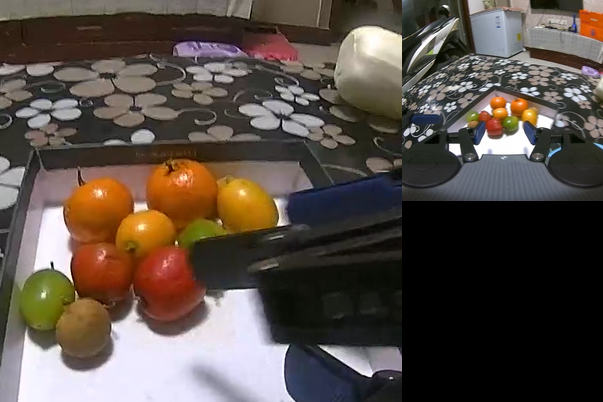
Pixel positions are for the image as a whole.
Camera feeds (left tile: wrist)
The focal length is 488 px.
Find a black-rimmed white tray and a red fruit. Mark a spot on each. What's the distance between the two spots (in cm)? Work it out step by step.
Black-rimmed white tray: at (9, 279), depth ≈ 21.7 cm
Red fruit: at (169, 282), depth ≈ 22.0 cm
Offset in the image plane ≈ 7.3 cm
Depth offset = 22.0 - 21.7 = 0.3 cm
Total distance = sqrt(offset in the image plane^2 + depth offset^2) = sqrt(7.3^2 + 0.3^2) = 7.3 cm
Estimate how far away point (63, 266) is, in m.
0.270
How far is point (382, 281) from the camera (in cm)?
9.1
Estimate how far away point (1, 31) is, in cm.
168.2
